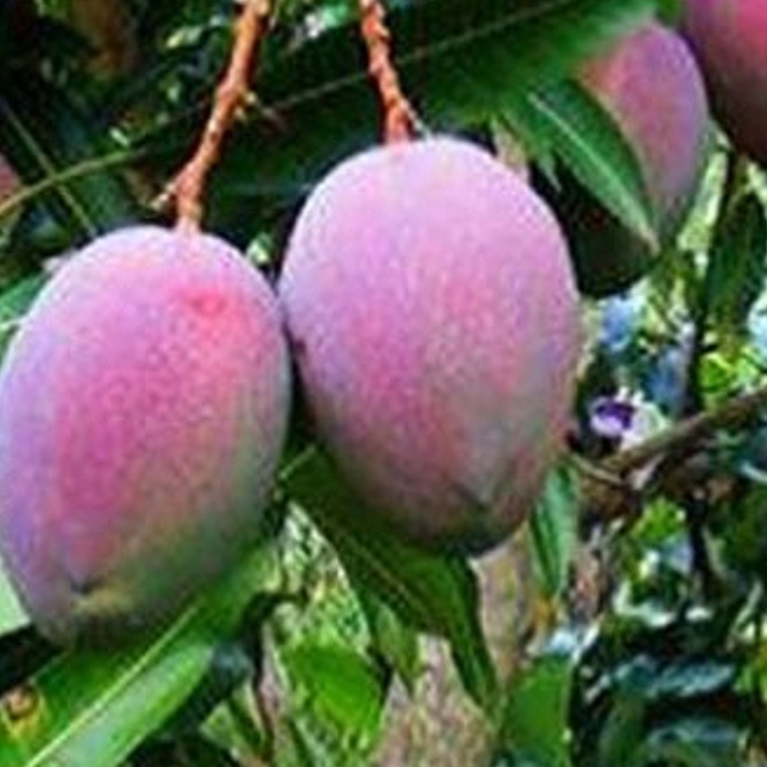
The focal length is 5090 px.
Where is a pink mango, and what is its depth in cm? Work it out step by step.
Location: (137, 430)
Edges: (71, 641), (193, 233)
Apparent span = sqrt((193 - 71)**2 + (641 - 233)**2) = 426 px
Physical span ~ 10.9 cm
Distance = focal length * physical span / apparent span = 5090 * 10.9 / 426 = 130.2 cm
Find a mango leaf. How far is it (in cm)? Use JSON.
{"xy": [451, 59], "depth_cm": 151.5}
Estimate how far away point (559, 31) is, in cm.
150.8
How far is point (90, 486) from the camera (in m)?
1.295
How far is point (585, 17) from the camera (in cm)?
150.2
